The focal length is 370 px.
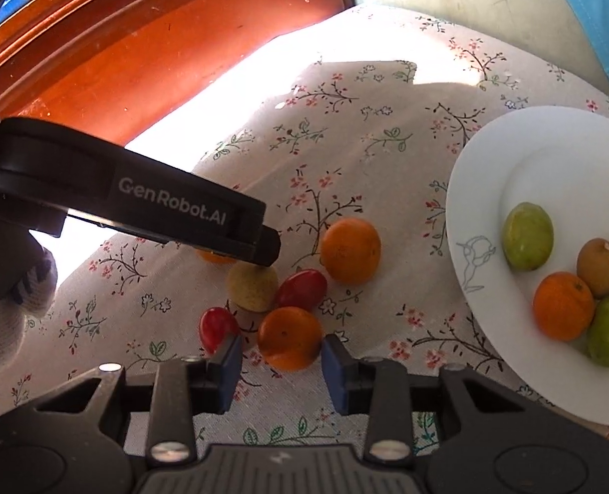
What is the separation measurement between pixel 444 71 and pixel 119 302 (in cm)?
30.4

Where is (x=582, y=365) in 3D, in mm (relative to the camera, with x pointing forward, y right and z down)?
(129, 129, 53)

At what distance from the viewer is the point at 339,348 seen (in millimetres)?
115

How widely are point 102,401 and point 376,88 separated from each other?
28.3 cm

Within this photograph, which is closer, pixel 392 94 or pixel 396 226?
pixel 396 226

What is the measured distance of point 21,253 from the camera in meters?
0.104

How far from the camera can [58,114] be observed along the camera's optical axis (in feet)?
0.866

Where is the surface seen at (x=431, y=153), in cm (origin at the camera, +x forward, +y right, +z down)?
(22.9, 8.4, -6.1)

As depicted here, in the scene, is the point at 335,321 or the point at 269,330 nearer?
the point at 269,330

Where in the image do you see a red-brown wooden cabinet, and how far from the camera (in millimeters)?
(164, 34), 284 millimeters

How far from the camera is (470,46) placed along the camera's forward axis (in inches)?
10.96

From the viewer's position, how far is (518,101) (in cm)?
23.5

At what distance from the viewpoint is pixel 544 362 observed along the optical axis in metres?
0.135

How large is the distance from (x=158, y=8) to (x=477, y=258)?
318 mm

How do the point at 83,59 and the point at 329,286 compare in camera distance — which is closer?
the point at 329,286

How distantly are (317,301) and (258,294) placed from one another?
0.030 m

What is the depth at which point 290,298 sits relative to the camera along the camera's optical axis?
18.3cm

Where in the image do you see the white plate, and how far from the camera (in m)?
(509, 144), 0.202 m

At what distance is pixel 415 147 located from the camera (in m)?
0.235
